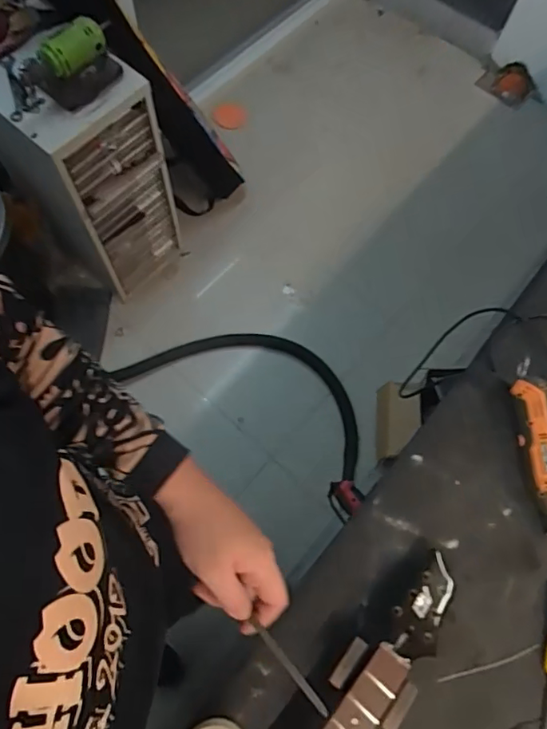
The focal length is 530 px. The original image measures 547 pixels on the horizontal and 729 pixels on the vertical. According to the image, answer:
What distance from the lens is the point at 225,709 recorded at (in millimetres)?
706

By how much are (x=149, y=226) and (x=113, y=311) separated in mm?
300

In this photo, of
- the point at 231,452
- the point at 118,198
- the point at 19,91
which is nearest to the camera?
the point at 19,91

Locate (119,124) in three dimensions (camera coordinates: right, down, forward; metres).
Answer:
(-0.348, -0.542, 1.159)

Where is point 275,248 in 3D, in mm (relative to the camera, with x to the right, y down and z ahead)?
(3, -392, 1758)

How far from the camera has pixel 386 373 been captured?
63.53 inches

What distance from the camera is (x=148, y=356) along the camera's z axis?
165.8 centimetres

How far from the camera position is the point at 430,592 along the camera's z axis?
723 millimetres

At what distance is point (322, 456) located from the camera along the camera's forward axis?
155.7 centimetres

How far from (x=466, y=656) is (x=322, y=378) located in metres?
0.98

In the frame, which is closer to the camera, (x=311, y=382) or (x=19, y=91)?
(x=19, y=91)

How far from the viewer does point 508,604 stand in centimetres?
75.9

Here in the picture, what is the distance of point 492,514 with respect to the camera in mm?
804

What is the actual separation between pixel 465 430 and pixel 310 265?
112.1cm

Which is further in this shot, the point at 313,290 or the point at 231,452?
the point at 313,290

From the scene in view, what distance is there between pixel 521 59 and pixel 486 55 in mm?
205

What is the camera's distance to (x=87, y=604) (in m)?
0.33

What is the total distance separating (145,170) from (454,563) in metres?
1.15

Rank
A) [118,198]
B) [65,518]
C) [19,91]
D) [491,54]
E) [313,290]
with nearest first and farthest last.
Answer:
[65,518]
[19,91]
[118,198]
[313,290]
[491,54]

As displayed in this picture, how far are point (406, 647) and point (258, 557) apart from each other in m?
0.33

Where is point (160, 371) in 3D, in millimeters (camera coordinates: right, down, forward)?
(-360, 20, 1650)

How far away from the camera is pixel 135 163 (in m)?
1.30

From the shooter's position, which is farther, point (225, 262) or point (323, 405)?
point (225, 262)
